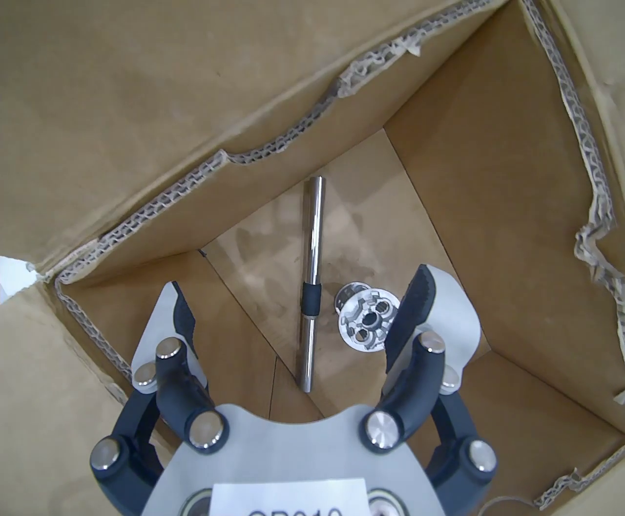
| depth of the steel rod @ 313,254 | 26.0 centimeters. |
| range the steel rod @ 313,254 to the round metal hub @ 363,325 | 9.0 centimeters. |
| the spot at pixel 477,449 or the round metal hub @ 363,325 in front | The spot at pixel 477,449. |
| depth to the spot at pixel 378,496 | 5.6 centimeters. |
| the spot at pixel 380,413 camera depth | 6.4 centimeters. |
